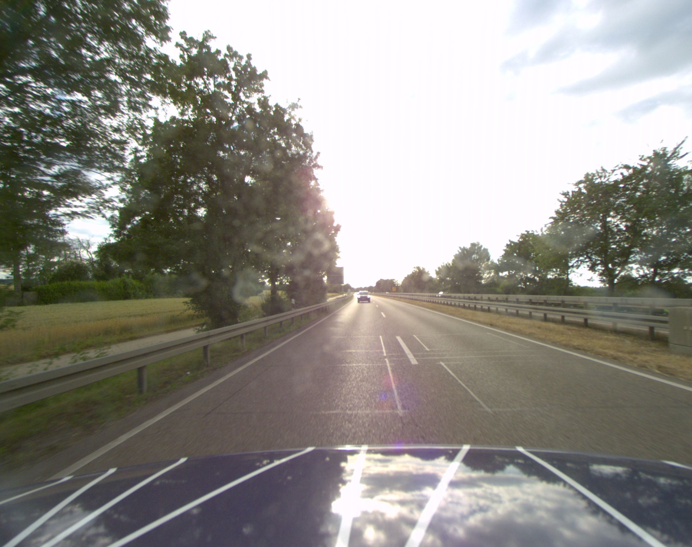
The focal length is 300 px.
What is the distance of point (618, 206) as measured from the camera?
2125 cm

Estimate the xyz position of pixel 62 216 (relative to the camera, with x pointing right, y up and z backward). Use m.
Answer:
(-6.76, 1.32, -7.81)

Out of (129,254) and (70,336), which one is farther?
(70,336)

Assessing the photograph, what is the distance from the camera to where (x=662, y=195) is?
20.4 meters

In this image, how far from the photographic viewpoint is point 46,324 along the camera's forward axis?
1648cm

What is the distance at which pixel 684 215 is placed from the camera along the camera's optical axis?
18.5 meters

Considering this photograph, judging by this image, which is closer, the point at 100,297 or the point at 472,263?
the point at 100,297

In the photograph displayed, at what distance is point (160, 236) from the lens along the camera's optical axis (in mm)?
11458

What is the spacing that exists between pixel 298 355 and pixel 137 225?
35.0 ft

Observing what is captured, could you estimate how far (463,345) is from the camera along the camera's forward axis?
855cm

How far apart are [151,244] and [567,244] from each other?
27.0 meters

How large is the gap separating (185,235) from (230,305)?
10.7ft

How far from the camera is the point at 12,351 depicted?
482 inches

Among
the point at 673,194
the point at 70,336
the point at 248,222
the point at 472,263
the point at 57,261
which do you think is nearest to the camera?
the point at 57,261

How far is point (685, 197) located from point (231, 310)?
108ft

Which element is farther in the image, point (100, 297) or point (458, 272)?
point (458, 272)

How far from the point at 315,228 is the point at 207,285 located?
14.4 m

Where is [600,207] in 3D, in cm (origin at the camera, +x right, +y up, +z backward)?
(1887, 480, -2149)

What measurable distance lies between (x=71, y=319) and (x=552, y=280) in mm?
41381

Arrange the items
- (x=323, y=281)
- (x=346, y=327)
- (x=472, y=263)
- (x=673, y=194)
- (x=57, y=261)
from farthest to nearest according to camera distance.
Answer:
(x=472, y=263)
(x=323, y=281)
(x=673, y=194)
(x=346, y=327)
(x=57, y=261)

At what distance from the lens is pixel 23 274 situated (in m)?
6.56

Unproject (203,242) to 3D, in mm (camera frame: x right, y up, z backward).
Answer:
(-5066, 1069, -11260)

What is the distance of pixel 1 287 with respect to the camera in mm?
6297
